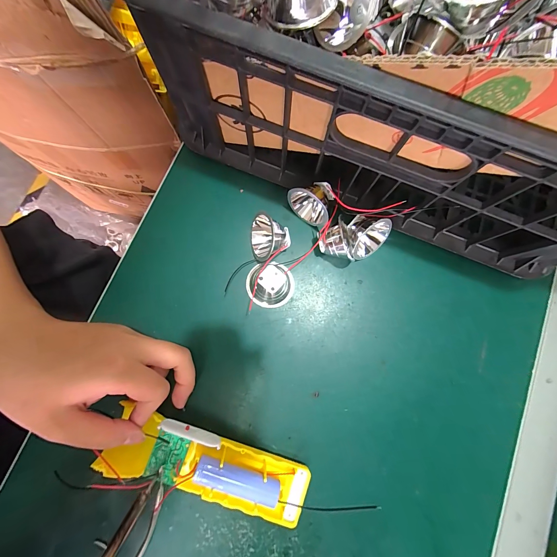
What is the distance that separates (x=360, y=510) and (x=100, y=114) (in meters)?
0.603

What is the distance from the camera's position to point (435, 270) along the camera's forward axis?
0.260m

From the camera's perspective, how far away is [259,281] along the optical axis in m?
0.233

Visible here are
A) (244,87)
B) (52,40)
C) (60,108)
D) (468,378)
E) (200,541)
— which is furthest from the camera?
(60,108)

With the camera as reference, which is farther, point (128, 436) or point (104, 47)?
point (104, 47)

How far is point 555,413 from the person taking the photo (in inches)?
9.45

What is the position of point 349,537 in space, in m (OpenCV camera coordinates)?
(0.060, 0.219, 0.224)

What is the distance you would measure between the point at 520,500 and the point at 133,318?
374 mm

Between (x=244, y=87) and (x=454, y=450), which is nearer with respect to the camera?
(x=244, y=87)

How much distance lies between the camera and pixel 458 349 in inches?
9.86

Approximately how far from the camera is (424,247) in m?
0.260

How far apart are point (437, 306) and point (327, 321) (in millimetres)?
108

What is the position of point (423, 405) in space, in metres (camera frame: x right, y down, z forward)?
(0.132, 0.116, 0.241)

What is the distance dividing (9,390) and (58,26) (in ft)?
1.205

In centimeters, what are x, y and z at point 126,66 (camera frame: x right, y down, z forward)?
(-19.6, -27.3, 34.1)

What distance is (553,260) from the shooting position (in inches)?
9.38

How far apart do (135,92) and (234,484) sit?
19.56 inches

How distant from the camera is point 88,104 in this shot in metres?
0.390

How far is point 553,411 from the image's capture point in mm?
240

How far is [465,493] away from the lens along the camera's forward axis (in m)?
0.229

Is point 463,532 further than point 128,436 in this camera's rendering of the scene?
Yes

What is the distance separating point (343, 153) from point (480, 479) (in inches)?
11.82

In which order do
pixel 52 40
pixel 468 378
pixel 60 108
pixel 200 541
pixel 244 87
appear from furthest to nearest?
1. pixel 60 108
2. pixel 52 40
3. pixel 468 378
4. pixel 200 541
5. pixel 244 87
